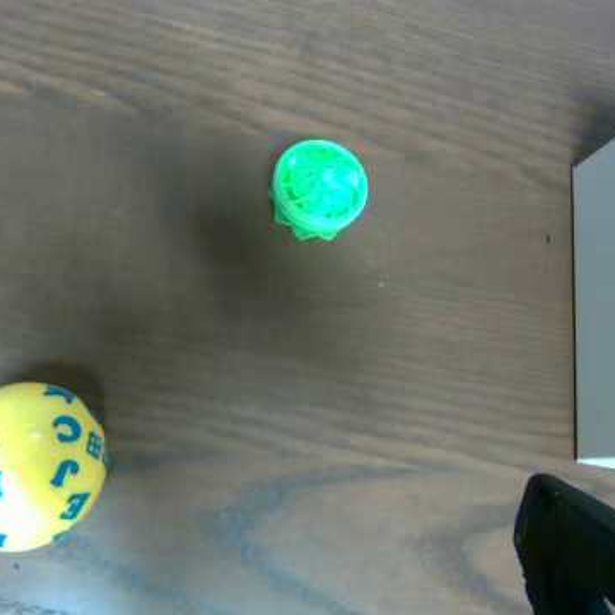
does the gripper need to shift left to line up with the yellow ball
[A] No [B] Yes
[B] Yes
Estimate the camera's range to the yellow ball.
[A] 15.8 inches [B] 7.9 inches
[B] 7.9 inches
